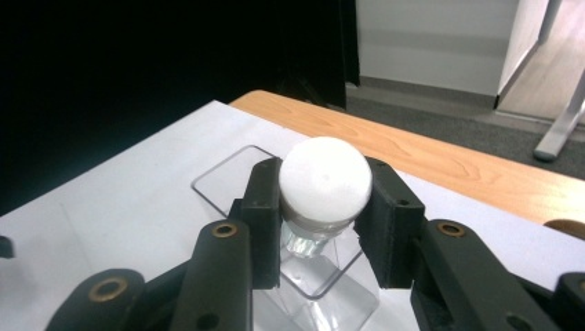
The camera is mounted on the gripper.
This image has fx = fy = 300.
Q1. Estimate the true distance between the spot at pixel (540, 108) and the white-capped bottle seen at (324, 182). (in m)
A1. 1.674

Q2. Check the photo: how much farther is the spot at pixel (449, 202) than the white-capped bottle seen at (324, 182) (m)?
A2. 0.201

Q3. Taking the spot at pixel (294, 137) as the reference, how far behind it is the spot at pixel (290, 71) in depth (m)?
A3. 0.928

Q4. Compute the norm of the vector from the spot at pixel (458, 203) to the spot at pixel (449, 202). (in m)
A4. 0.008

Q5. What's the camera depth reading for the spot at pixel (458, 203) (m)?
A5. 0.283

